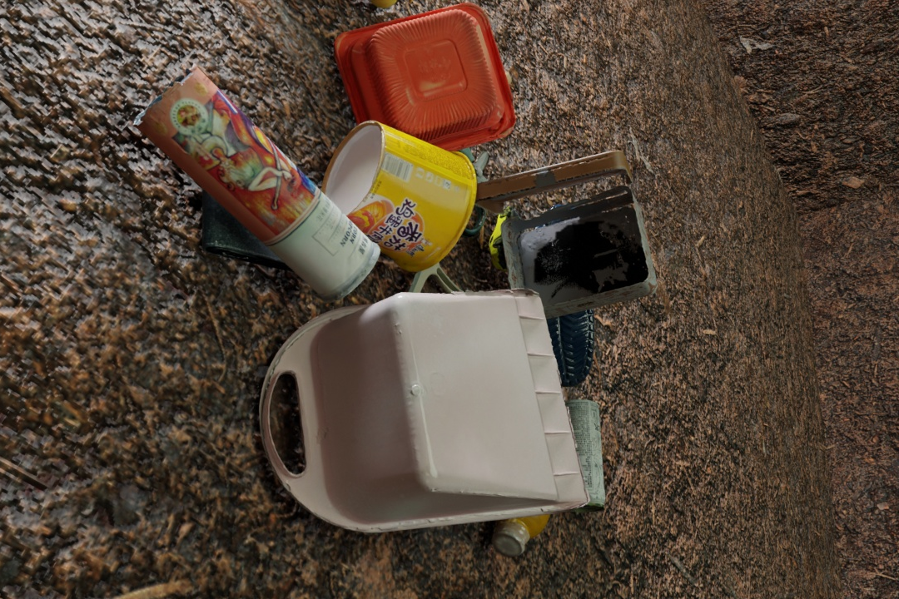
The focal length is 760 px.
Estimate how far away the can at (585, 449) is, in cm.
105.0
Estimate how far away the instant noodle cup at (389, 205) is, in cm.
78.1
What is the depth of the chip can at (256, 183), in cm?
64.1
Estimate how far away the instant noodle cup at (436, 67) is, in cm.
85.4
